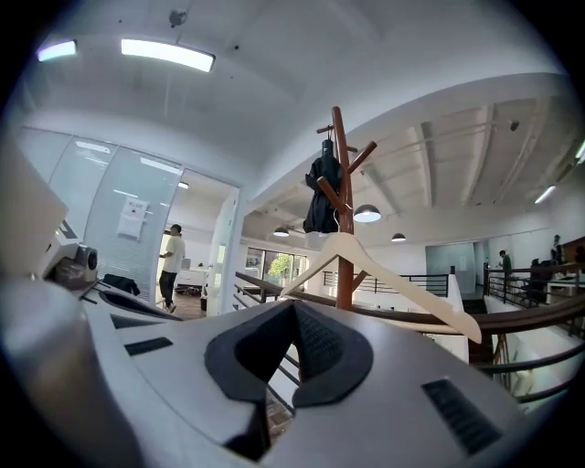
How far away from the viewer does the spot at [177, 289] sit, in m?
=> 3.270
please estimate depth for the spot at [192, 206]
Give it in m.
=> 3.573
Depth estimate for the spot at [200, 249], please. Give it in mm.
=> 3743
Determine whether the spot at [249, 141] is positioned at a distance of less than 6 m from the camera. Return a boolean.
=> true
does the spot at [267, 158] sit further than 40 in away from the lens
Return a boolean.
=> true
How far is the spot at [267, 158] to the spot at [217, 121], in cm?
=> 121.0
